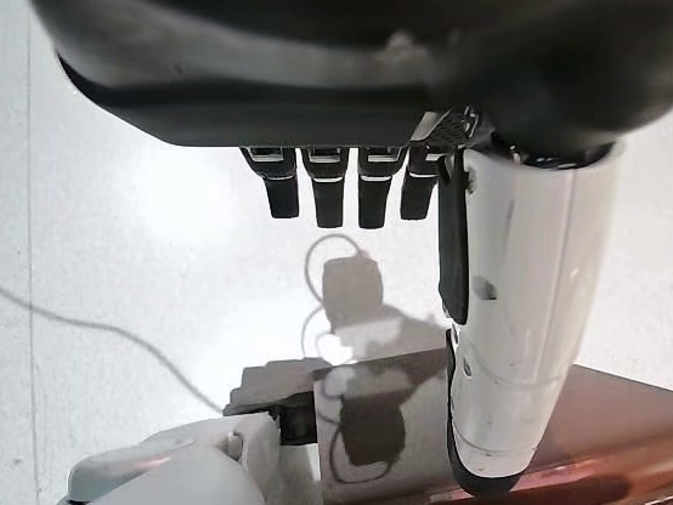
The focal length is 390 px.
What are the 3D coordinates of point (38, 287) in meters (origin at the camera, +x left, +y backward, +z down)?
(0.410, -0.563, 0.048)

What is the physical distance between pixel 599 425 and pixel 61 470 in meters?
0.598

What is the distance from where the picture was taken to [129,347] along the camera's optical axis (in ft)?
1.774

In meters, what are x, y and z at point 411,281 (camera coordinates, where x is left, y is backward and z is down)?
(-0.109, -0.570, 0.042)

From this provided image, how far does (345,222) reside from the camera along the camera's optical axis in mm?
594

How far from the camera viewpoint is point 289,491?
1.648 feet

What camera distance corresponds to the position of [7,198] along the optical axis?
1.955ft

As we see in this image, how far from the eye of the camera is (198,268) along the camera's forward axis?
1.871ft

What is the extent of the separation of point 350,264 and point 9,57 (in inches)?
24.84

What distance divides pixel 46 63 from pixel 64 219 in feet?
0.868

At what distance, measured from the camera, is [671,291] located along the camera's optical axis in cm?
57.2

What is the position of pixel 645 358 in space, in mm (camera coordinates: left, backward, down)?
(-447, -548, 154)

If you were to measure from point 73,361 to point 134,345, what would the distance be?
0.260 ft

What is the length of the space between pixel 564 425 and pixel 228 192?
51.3 cm

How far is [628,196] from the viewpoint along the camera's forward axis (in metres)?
0.610

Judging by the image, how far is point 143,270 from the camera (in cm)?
56.8

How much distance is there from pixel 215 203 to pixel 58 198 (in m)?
0.225

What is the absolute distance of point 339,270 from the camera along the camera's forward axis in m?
0.574
